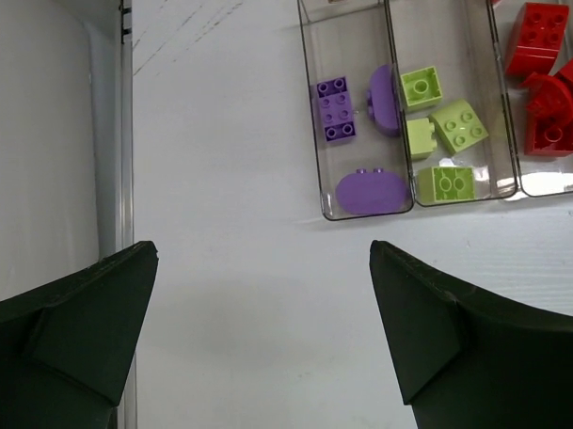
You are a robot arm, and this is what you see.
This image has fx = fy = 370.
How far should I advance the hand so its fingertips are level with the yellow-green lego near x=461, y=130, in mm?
approximately 182 mm

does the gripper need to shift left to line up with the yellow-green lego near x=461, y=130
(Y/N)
N

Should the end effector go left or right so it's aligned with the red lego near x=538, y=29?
right

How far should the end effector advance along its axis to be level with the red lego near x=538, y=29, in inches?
approximately 8.9 in

